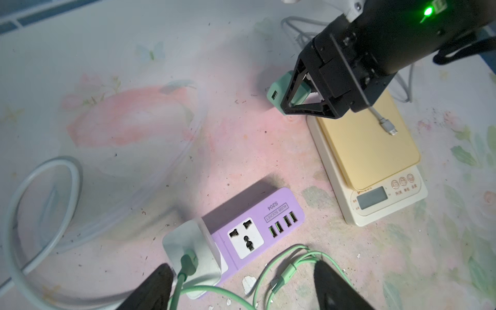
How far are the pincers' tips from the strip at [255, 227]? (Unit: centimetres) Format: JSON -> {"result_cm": 11.6}
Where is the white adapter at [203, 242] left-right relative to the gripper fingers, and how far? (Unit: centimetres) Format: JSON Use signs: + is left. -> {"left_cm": 3.3}
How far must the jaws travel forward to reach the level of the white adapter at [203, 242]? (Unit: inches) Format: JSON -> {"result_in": 1.6}
